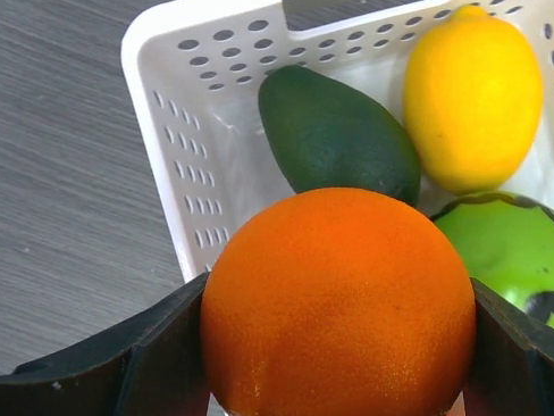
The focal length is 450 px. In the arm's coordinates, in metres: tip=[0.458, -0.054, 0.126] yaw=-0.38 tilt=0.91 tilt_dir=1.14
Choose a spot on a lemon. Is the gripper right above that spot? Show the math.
Lemon: pixel (473, 81)
Where the gripper would land: (335, 286)
Offset right in the image ≈ 0.065 m
Offset up in the image ≈ 0.088 m
Image right, in the arm's axes = (cos(yaw), sin(yaw)) = (cos(-0.38), sin(-0.38)) = (0.929, -0.371)
Image up, in the arm's axes = (-sin(yaw), cos(yaw)) = (0.371, 0.929)
Move = offset right · image right + offset up · image up = 0.065 · (0.929, -0.371) + 0.088 · (0.371, 0.929) = (0.093, 0.058) m
New position = tip + move = (0.458, -0.054) + (0.093, 0.058) = (0.551, 0.004) m
Length of the move = √(0.093² + 0.058²) = 0.110 m
Lined up (within 0.02 m)? 0.110 ≥ 0.02, so no
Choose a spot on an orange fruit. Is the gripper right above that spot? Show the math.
Orange fruit: pixel (337, 307)
Where the gripper would land: (335, 286)
Offset right in the image ≈ -0.002 m
Offset up in the image ≈ -0.001 m
Image right, in the arm's axes = (cos(yaw), sin(yaw)) = (cos(-0.38), sin(-0.38)) = (0.929, -0.371)
Image up, in the arm's axes = (-sin(yaw), cos(yaw)) = (0.371, 0.929)
Move = offset right · image right + offset up · image up = -0.002 · (0.929, -0.371) + (-0.001) · (0.371, 0.929) = (-0.002, 0.000) m
New position = tip + move = (0.458, -0.054) + (-0.002, 0.000) = (0.456, -0.054) m
Length of the move = √((-0.002)² + 0.000²) = 0.002 m
Lined up (within 0.02 m)? 0.002 < 0.02, so yes
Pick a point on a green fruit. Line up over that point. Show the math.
Green fruit: pixel (333, 138)
Where the gripper would land: (335, 286)
Offset right in the image ≈ 0.002 m
Offset up in the image ≈ 0.061 m
Image right, in the arm's axes = (cos(yaw), sin(yaw)) = (cos(-0.38), sin(-0.38)) = (0.929, -0.371)
Image up, in the arm's axes = (-sin(yaw), cos(yaw)) = (0.371, 0.929)
Move = offset right · image right + offset up · image up = 0.002 · (0.929, -0.371) + 0.061 · (0.371, 0.929) = (0.024, 0.056) m
New position = tip + move = (0.458, -0.054) + (0.024, 0.056) = (0.482, 0.002) m
Length of the move = √(0.024² + 0.056²) = 0.061 m
Lined up before the move (within 0.02 m)? 0.061 ≥ 0.02, so no
